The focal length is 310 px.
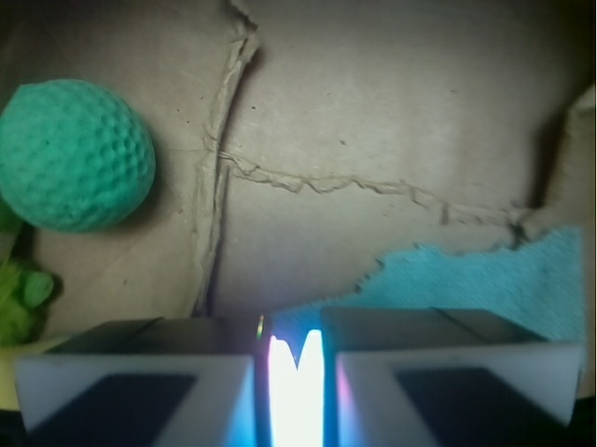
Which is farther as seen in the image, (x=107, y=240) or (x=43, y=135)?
(x=107, y=240)

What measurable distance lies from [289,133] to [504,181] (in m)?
0.082

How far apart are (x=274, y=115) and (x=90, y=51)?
0.078 meters

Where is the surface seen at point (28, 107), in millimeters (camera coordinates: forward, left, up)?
(75, 68, 32)

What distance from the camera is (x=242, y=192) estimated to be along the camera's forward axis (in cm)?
11.6

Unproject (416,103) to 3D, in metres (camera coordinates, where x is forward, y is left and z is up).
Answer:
(0.113, -0.050, 0.046)

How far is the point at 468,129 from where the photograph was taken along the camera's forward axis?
0.365ft

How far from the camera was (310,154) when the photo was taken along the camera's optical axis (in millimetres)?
116

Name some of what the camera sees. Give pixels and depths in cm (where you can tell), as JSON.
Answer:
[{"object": "textured green ball", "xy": [75, 154]}, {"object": "blue cloth", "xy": [471, 279], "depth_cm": 11.4}]

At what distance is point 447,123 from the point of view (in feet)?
0.368

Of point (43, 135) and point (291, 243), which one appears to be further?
point (291, 243)

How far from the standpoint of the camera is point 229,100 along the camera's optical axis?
0.114 metres

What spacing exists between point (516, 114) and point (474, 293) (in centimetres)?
7.0

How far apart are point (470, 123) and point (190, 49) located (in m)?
0.109

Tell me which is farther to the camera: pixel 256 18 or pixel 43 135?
pixel 256 18

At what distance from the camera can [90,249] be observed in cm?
11.2

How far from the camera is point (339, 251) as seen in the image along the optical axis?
0.116 meters

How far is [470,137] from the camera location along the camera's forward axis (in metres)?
0.112
